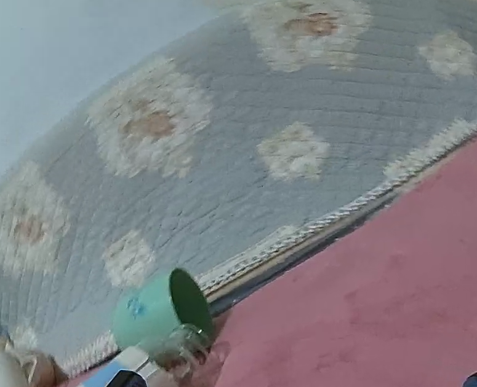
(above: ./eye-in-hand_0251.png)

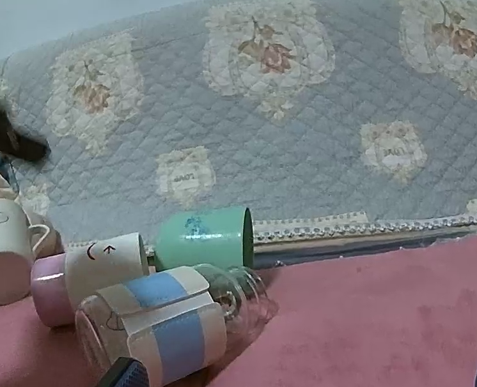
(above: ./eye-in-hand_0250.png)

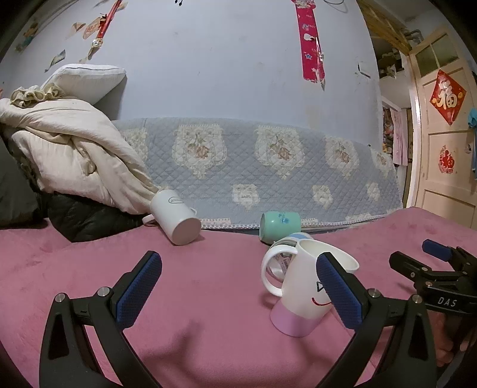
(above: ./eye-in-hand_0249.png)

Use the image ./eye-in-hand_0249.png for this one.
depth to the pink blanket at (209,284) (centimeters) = 25
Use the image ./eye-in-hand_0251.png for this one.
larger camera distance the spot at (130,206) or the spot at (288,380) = spot at (130,206)
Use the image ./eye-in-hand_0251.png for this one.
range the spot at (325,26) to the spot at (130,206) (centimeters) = 41
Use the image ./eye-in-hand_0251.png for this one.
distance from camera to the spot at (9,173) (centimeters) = 63
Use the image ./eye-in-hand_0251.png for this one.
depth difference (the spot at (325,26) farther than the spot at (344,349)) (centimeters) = 33
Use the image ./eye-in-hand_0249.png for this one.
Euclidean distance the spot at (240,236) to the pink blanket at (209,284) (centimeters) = 21
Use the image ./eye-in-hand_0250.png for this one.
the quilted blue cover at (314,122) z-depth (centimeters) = 53
